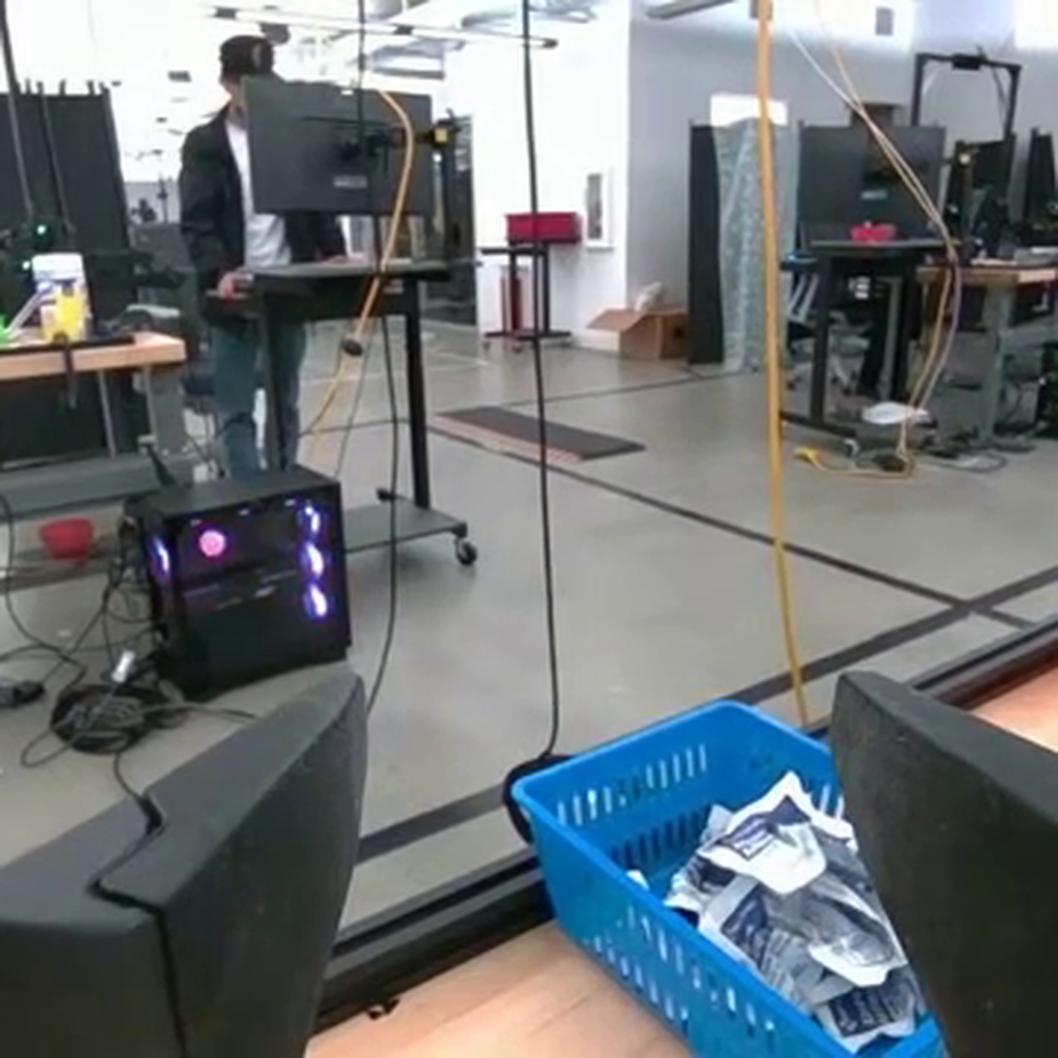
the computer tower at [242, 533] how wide I'd estimate 44.8 centimetres.
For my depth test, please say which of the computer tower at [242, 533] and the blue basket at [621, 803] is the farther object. The computer tower is the farther one.
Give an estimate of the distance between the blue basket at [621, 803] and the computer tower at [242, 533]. It comes to 194.0 centimetres.
